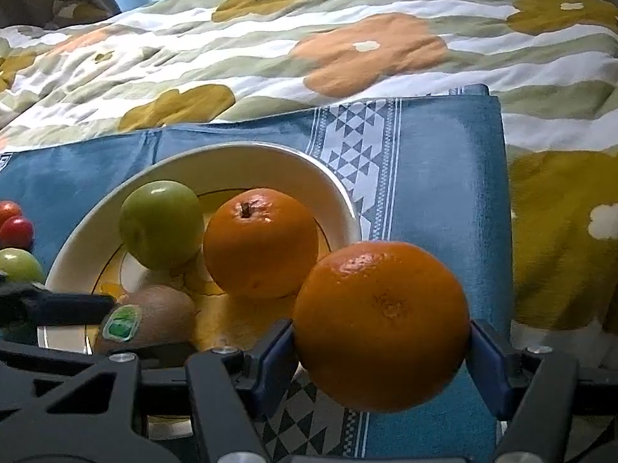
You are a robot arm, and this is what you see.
In standard image coordinates, where y grows downward, which of the large orange located at (380, 319) or the green apple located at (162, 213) has the larger y value? Format: JSON
Answer: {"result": "the large orange"}
Which side of the large orange located at (380, 319), left or right in the camera view, faces away from the green apple? Format: JSON
Answer: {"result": "right"}
From the camera's view, which side of the large orange located at (380, 319) should I push, right or left, to slide it toward the green apple? Format: JSON
Answer: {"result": "right"}
